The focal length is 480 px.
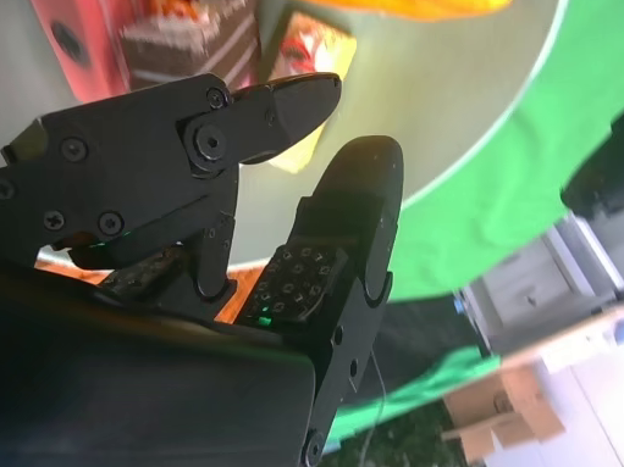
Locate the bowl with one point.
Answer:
[464, 128]

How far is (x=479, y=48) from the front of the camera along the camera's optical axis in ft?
0.61

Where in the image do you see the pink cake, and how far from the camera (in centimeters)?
[189,37], 16.8 centimeters

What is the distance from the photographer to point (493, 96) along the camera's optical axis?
7.47 inches

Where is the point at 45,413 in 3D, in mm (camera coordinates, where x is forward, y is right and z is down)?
(53, -30, 20)

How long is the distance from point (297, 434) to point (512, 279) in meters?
2.27

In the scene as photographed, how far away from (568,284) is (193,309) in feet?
7.08

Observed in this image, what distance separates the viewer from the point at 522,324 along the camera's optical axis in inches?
83.43

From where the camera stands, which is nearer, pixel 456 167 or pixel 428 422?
pixel 456 167

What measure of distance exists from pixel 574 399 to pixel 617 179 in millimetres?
2456

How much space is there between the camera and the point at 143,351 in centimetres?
6.1

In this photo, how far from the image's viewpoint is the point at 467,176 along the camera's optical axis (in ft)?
1.43

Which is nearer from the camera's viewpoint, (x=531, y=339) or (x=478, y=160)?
(x=478, y=160)

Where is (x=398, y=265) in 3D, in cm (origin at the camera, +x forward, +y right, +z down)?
(58.9, 10.8, 4.0)

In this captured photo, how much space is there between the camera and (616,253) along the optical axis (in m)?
2.20

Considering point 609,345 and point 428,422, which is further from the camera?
point 428,422

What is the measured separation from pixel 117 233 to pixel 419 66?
17.3 centimetres

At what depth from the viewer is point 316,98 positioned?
0.11m

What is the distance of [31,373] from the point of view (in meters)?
0.05
